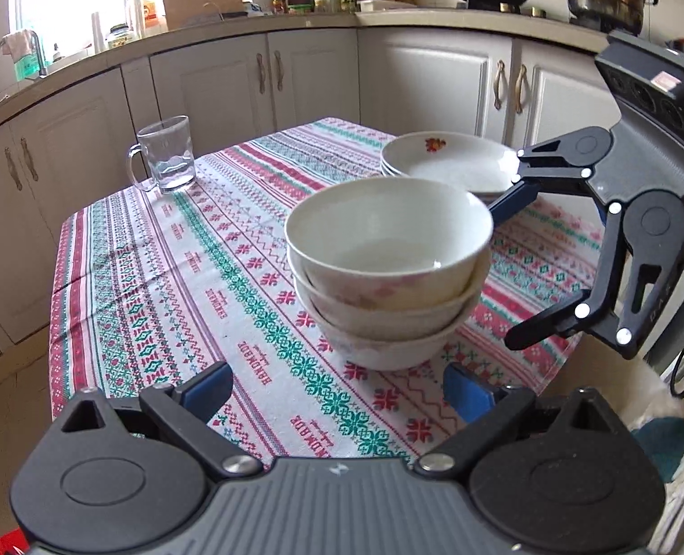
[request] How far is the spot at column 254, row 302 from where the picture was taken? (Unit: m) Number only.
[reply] 0.260
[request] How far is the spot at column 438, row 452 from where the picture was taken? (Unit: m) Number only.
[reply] 0.060
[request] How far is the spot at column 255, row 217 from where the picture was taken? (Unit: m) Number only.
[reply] 0.361
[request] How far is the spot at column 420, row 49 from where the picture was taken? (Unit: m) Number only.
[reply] 0.882
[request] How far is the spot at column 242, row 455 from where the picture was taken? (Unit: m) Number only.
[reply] 0.061
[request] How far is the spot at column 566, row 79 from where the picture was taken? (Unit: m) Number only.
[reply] 0.586
